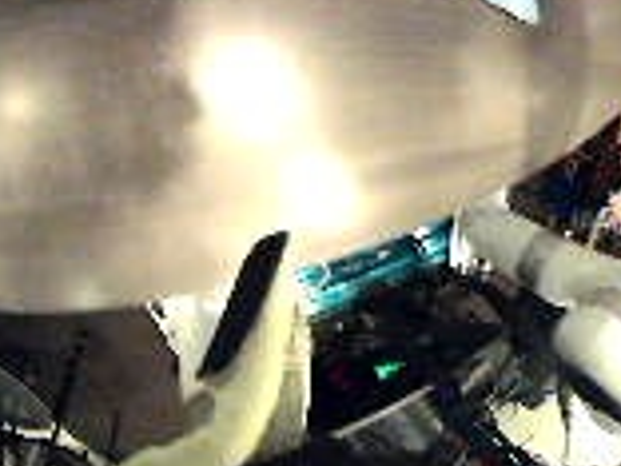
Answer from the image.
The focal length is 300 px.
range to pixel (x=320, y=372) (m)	0.555
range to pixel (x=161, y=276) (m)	0.248
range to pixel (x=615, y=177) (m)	1.106
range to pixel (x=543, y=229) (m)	0.391
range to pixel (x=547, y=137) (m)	0.343
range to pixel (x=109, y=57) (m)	0.150
